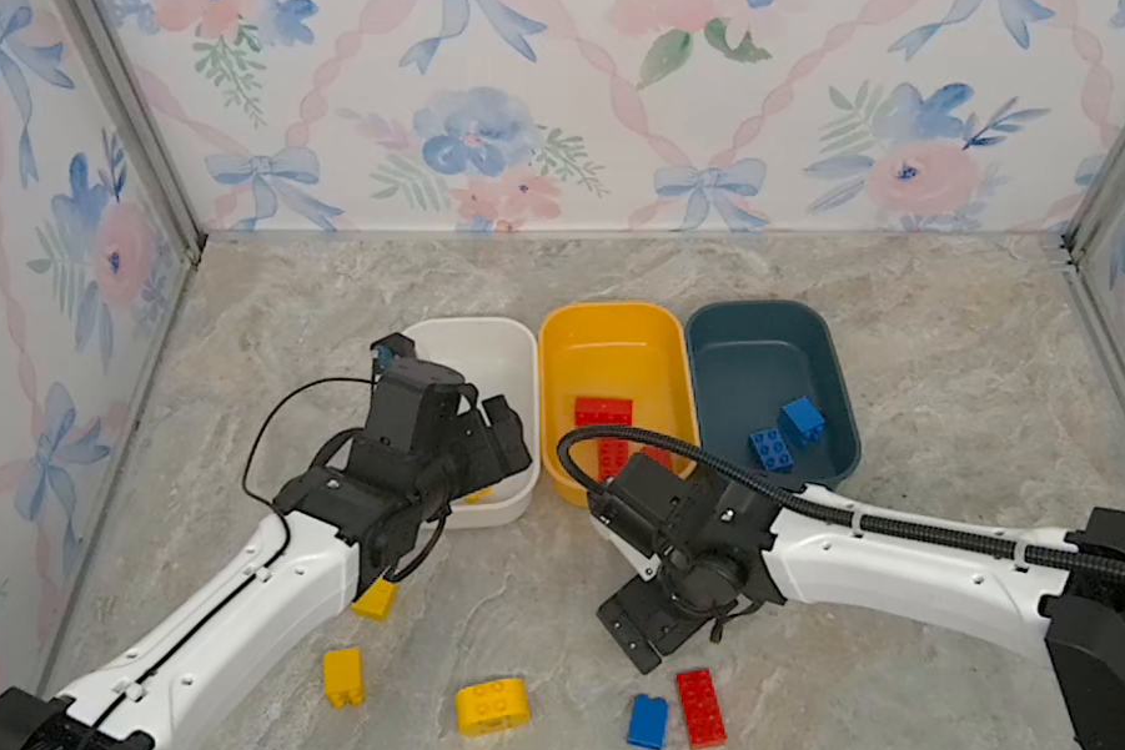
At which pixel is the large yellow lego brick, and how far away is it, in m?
(492, 706), 0.821 m
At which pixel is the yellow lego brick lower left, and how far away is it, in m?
(342, 672), 0.856 m
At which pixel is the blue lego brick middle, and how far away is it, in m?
(804, 422), 1.019 m
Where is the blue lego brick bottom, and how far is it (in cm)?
(647, 729), 83.6 cm
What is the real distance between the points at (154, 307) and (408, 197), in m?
0.353
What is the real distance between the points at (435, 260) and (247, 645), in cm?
76.2
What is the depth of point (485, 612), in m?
0.915
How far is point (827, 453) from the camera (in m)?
1.023
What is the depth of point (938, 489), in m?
1.003
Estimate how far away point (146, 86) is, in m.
1.087
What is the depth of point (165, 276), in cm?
122.8
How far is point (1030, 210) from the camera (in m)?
1.242
